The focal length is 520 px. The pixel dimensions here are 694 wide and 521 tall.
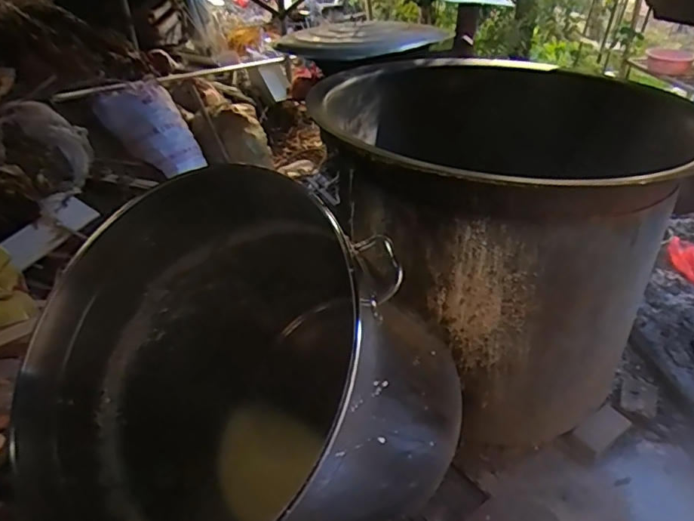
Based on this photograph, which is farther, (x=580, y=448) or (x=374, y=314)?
(x=580, y=448)

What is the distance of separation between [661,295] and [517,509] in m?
1.175

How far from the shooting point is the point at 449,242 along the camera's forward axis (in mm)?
1279

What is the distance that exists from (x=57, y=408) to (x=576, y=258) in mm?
1188

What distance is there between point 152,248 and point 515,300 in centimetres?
87.1

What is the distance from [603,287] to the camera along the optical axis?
4.311ft

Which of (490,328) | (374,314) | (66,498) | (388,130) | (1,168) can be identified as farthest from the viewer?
(1,168)

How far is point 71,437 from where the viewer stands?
1102 millimetres

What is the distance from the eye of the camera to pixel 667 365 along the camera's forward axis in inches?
71.59

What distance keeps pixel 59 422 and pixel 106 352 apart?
15.9 centimetres

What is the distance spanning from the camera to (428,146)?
79.17 inches

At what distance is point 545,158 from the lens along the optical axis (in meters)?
1.923

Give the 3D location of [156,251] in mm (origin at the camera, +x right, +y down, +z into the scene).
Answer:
(-415, -21, 1177)

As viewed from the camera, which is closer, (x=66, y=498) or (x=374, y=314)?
(x=374, y=314)

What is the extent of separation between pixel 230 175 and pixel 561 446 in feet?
4.285

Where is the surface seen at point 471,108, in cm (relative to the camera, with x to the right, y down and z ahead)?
(47.4, -57.9, 196.9)

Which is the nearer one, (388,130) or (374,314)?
(374,314)

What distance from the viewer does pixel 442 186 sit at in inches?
46.24

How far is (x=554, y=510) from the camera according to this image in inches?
57.43

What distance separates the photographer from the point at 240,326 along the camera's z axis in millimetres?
1483

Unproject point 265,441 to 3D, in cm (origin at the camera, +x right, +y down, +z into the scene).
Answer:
(-19.4, 43.3, 127.3)

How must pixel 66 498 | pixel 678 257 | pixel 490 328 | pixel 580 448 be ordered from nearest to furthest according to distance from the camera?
pixel 66 498
pixel 490 328
pixel 580 448
pixel 678 257

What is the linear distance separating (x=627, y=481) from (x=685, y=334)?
672mm
